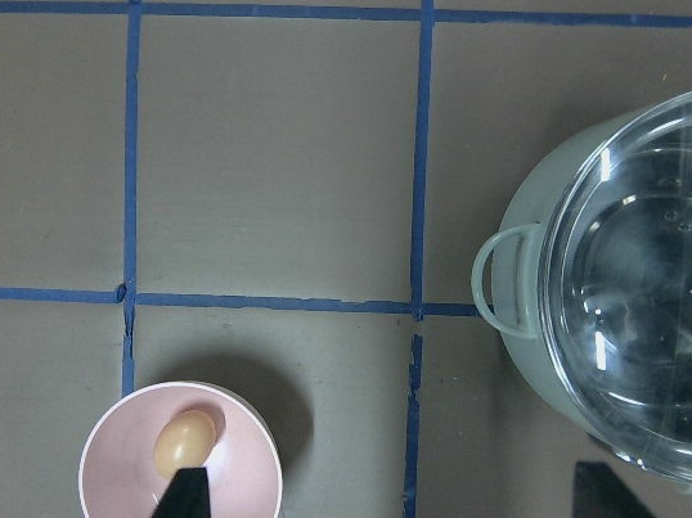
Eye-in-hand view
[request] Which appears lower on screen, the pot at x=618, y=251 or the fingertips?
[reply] The fingertips are lower in the photo.
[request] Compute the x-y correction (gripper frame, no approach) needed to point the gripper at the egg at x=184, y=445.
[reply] Shift 0.135 metres left and 0.114 metres down.
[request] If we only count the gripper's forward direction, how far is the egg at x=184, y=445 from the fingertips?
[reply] 0.288 metres.
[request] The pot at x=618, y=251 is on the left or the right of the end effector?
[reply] Right, I think.
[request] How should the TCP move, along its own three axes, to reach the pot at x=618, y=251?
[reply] It's 0.194 metres right, 0.036 metres up and 0.295 metres forward.
